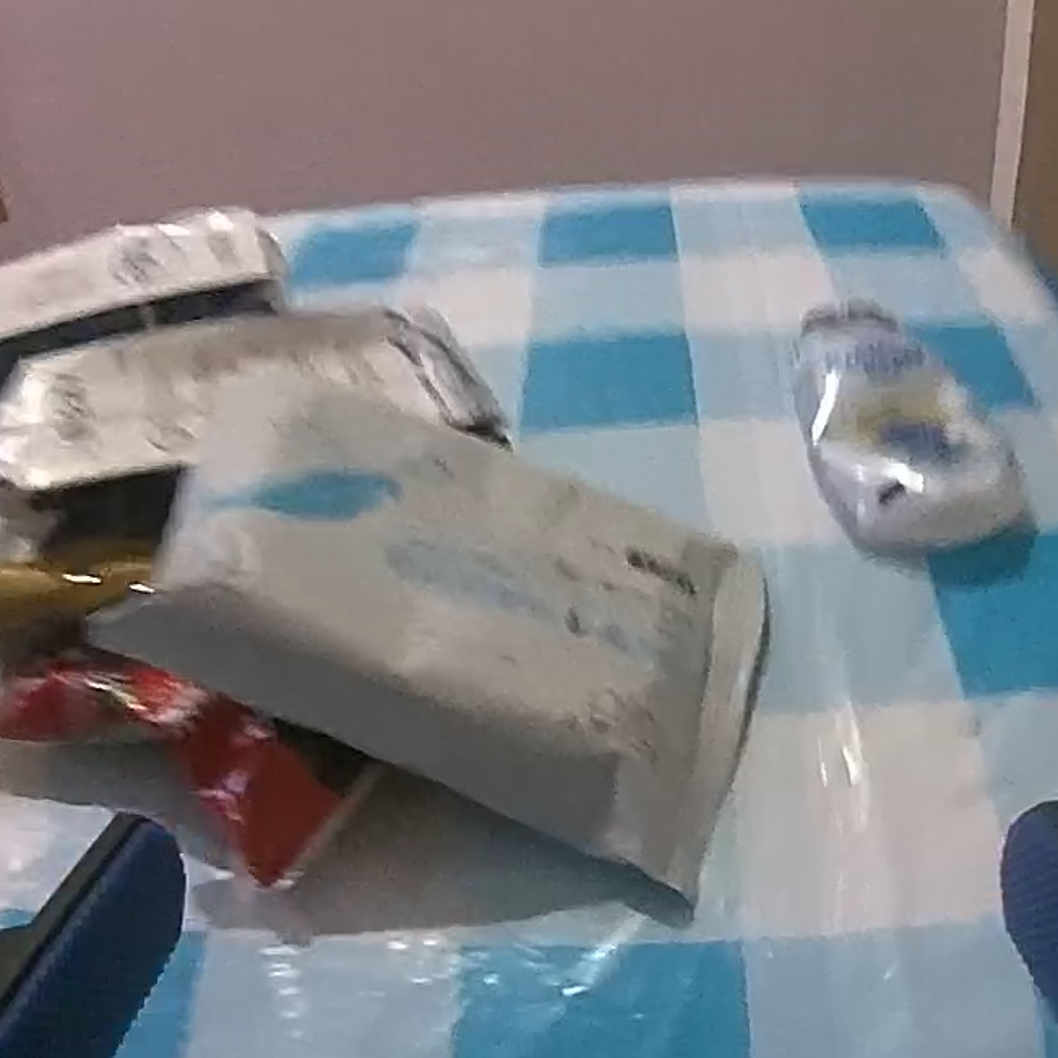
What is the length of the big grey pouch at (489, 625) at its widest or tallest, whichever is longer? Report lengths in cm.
Roughly 13.4 centimeters.

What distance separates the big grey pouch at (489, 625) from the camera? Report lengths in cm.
Somewhere near 20.1 centimeters.

